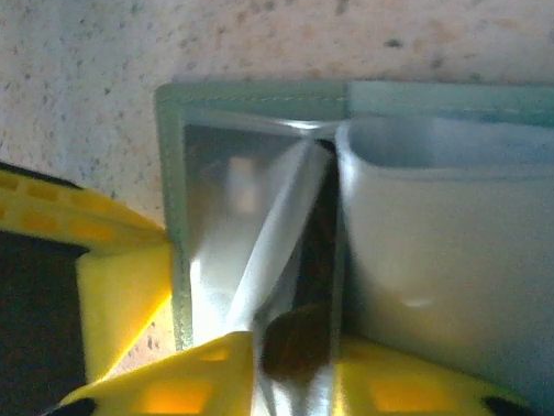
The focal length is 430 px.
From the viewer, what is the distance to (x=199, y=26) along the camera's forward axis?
0.10 m

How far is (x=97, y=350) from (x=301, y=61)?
0.08 metres

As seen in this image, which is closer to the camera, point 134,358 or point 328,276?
point 328,276

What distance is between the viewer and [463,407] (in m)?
0.06

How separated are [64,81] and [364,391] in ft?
0.47

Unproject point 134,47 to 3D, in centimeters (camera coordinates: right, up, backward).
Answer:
(-4.0, 4.5, -11.9)

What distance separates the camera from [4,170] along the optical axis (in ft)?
0.38

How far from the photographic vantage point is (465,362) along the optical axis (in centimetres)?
6.7

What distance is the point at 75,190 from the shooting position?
0.12m

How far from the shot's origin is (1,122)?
200 millimetres

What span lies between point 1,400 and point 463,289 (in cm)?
9.6

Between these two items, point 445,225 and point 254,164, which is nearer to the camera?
point 445,225

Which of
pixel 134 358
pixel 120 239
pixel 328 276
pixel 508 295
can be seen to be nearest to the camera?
pixel 508 295

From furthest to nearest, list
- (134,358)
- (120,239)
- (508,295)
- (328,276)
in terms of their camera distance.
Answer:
(134,358)
(120,239)
(328,276)
(508,295)

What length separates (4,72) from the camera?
0.600 ft

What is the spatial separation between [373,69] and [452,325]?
1.75 inches

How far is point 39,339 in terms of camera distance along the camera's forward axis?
93 mm

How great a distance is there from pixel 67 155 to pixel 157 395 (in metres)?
0.12

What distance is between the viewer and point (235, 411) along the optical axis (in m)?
0.06

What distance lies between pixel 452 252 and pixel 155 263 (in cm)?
7.8

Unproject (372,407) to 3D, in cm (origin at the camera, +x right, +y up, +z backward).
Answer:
(1.4, -2.8, -6.2)

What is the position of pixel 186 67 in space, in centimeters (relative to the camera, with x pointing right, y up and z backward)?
(-2.3, 3.5, -10.7)

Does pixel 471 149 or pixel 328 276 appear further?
pixel 328 276
